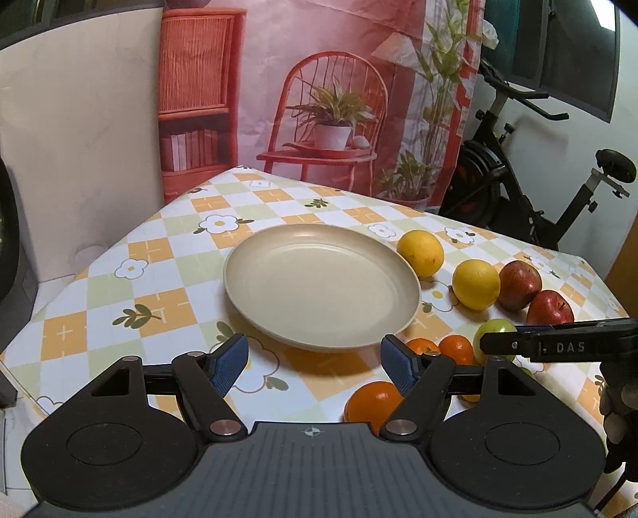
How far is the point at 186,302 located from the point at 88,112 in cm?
94.0

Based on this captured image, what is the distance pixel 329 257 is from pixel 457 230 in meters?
0.292

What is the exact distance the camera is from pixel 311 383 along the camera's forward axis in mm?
219

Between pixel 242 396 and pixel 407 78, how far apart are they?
1.113 meters

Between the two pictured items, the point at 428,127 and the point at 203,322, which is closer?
the point at 203,322

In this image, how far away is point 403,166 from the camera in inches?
44.39

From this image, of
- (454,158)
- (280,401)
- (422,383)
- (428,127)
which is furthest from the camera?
(454,158)

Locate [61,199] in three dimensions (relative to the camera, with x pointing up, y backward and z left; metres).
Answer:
(0.256, -0.786, 0.928)

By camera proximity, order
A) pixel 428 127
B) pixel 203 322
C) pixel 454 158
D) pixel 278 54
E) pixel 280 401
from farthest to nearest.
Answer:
pixel 454 158 > pixel 428 127 > pixel 278 54 > pixel 203 322 > pixel 280 401

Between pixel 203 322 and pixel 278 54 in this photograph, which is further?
pixel 278 54

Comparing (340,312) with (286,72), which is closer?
(340,312)

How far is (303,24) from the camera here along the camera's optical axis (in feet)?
2.058

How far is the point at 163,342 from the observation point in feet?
0.747

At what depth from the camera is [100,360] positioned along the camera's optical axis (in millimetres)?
197

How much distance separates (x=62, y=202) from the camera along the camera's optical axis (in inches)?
31.20

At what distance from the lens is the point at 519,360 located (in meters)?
0.250

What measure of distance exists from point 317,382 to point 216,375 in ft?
0.447

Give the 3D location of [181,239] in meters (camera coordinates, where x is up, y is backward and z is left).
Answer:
(0.038, -0.355, 0.168)

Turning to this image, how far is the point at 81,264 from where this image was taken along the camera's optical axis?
3.144 feet

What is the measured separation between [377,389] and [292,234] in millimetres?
222

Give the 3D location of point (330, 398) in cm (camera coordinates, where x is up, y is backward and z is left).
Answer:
(-9.7, -20.9, -1.3)

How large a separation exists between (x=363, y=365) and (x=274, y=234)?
0.608 ft

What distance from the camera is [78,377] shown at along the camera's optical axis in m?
0.177
